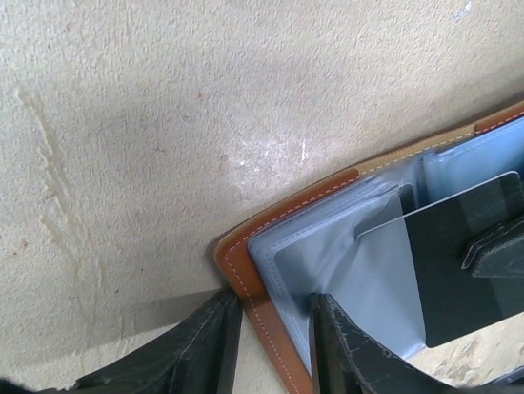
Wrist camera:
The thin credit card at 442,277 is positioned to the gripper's right.
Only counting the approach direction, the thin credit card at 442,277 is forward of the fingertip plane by 11 millimetres.
